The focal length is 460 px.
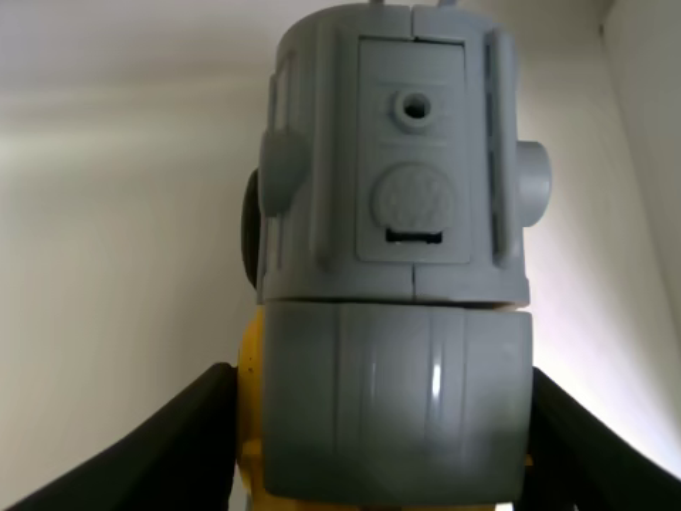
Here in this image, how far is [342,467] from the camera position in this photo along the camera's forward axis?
0.235ft

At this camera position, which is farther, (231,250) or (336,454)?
(231,250)

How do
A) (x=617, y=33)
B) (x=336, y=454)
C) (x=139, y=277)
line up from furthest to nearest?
1. (x=617, y=33)
2. (x=139, y=277)
3. (x=336, y=454)

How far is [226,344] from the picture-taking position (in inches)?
5.27

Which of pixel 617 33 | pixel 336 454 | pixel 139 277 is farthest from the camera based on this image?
pixel 617 33

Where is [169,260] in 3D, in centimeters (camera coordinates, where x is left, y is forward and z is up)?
(5.3, 14.2, -0.2)

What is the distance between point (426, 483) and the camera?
0.235 ft

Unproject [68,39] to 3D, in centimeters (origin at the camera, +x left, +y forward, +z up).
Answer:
(10.0, 17.0, 8.0)

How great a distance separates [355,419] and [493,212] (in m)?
0.041

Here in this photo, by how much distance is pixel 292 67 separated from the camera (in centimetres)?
8.3

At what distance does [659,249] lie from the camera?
142 millimetres

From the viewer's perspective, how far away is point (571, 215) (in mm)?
145

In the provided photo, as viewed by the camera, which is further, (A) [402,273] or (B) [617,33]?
(B) [617,33]

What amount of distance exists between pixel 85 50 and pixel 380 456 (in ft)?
0.574

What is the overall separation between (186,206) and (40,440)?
0.078 meters

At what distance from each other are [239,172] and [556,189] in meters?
0.103

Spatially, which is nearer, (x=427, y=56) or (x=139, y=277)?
(x=427, y=56)

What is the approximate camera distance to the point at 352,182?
0.075 m

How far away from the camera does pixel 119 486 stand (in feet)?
0.222

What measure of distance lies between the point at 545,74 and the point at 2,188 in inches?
7.44

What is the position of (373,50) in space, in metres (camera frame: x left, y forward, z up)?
(-0.006, 0.079, 0.035)

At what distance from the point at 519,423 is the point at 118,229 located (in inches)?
5.01

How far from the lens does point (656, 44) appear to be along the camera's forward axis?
14.6 centimetres
